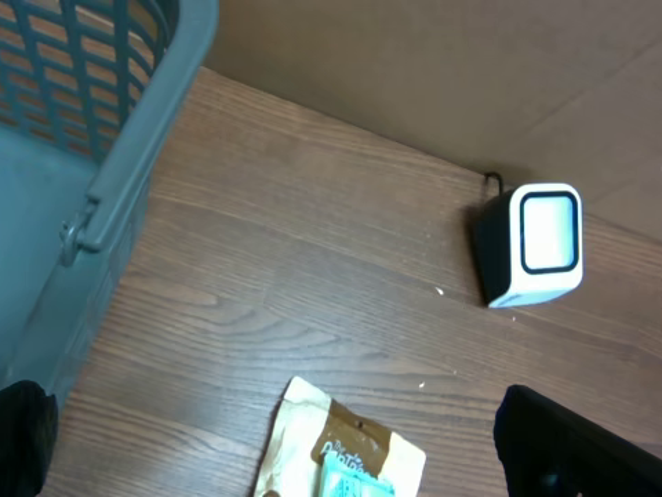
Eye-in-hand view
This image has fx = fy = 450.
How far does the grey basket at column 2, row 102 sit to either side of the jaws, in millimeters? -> 229 mm to the left
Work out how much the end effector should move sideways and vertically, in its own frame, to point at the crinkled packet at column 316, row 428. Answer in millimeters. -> 47 mm to the right, then 260 mm down
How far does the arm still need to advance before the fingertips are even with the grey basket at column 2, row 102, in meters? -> 0.331 m
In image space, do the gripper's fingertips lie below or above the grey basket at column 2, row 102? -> below
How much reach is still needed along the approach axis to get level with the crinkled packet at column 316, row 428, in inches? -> 9.0 in
